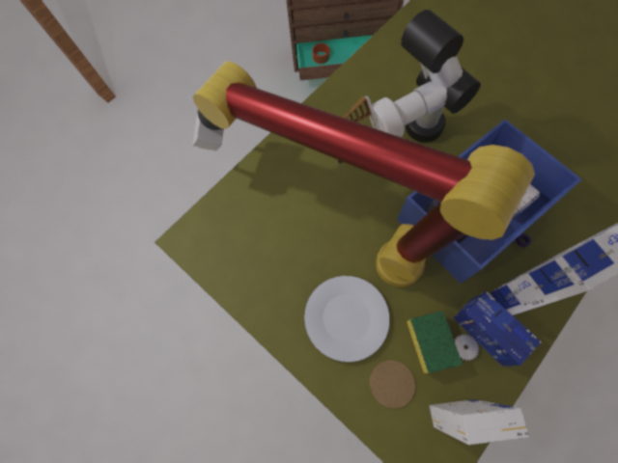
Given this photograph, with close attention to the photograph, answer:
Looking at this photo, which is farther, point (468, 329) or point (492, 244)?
point (492, 244)

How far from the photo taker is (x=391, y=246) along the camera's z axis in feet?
2.415

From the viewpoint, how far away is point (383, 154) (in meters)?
0.489

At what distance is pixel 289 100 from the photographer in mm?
579

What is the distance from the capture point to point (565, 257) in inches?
20.79

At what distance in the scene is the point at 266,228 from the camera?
892mm

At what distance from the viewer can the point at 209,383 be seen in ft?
5.020

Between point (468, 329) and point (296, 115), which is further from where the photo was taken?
point (468, 329)

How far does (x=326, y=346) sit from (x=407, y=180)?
0.434 metres

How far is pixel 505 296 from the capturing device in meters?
0.718

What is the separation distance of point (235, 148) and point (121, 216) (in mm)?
659

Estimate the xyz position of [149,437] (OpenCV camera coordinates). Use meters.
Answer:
(-0.633, 0.816, 1.470)

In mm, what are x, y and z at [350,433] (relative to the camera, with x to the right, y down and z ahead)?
(159, 784, 1438)

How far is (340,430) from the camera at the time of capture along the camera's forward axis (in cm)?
144.4

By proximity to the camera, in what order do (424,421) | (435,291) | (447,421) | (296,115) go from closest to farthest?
(296,115) → (447,421) → (424,421) → (435,291)

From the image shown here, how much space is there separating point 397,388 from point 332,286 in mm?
242

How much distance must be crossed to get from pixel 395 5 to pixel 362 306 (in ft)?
5.189

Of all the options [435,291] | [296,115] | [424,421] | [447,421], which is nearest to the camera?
[296,115]

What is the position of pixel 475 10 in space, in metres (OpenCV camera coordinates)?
(0.499, -0.664, 1.111)

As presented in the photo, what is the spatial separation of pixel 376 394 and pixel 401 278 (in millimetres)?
242

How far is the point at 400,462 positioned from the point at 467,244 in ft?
1.554

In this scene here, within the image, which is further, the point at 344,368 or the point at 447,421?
the point at 344,368

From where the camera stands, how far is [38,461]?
4.787ft
